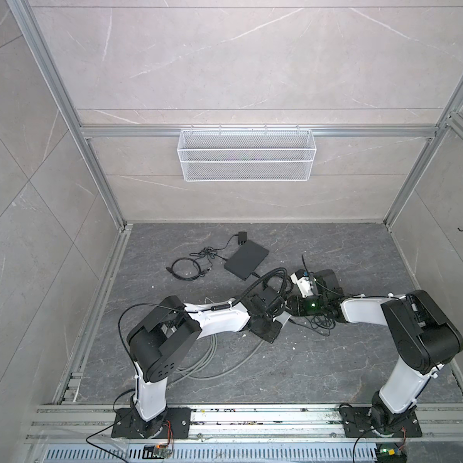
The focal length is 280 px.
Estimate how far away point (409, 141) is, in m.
0.995
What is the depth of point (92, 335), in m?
0.929
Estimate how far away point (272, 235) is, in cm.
119.3
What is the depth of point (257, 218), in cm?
126.8
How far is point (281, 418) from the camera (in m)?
0.765
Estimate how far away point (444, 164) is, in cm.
95.2
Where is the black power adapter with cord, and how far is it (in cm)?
(242, 236), 117.2 cm
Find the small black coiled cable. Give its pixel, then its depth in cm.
(170, 268), 106.6 cm
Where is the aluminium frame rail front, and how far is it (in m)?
(459, 420), 0.765 m
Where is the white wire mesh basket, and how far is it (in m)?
(271, 157), 0.909 m
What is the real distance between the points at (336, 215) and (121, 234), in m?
0.963
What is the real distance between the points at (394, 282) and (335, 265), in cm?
22.1
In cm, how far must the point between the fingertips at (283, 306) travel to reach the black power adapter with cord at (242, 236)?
35.4
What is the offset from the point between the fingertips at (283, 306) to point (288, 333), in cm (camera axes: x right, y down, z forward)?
1.2, 7.9, -3.8
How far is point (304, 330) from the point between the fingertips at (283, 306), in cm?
10.2
